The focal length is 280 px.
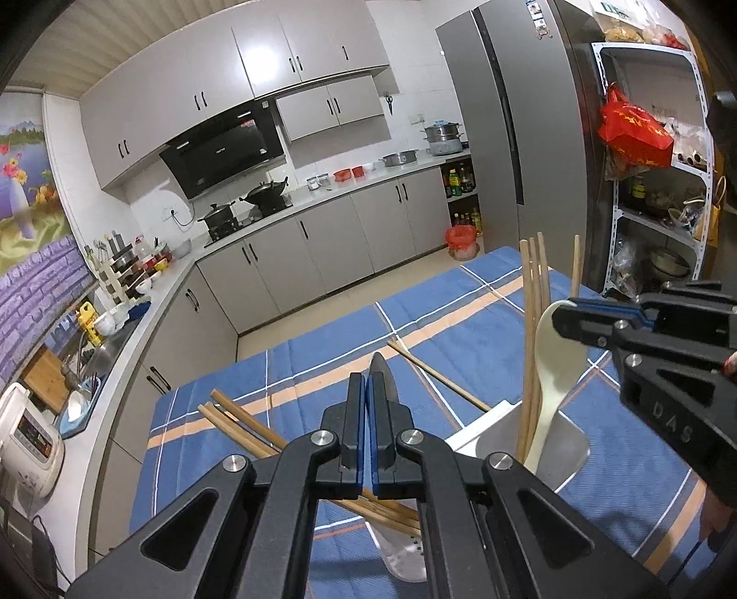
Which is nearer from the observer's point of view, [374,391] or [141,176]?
[374,391]

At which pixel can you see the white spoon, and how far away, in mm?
(553,383), 146 mm

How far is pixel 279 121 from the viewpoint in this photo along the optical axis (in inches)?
72.02

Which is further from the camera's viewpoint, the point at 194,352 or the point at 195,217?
the point at 195,217

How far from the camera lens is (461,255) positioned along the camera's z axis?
211.0 centimetres

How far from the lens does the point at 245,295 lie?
1980 millimetres

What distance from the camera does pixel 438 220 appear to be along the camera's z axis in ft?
7.287

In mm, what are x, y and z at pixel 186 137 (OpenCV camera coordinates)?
(-1327, -1250, 1491)

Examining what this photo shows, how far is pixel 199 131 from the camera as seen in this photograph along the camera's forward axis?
1.511 m

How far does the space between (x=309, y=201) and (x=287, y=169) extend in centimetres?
57.5

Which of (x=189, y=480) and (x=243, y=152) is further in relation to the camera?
(x=243, y=152)

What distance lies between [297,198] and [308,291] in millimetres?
755

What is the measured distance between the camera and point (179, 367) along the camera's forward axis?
1062 millimetres

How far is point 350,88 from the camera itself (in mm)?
1720

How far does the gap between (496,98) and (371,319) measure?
1519 millimetres

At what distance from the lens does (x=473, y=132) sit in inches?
58.03

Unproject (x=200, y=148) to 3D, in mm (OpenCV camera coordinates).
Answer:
(-1259, -1201, 1615)

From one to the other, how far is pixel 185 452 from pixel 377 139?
2610mm
